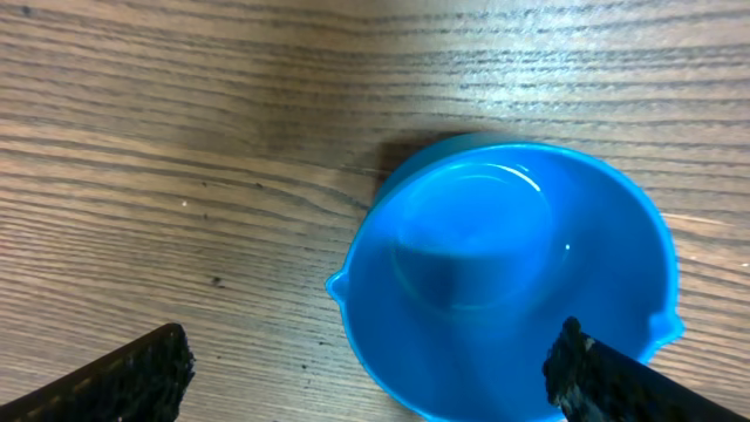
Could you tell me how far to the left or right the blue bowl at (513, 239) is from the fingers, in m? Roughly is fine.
0.05 metres to the right

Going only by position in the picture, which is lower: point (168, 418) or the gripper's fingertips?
point (168, 418)

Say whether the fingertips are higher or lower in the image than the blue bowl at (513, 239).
lower

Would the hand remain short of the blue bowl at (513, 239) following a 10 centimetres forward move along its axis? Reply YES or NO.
NO

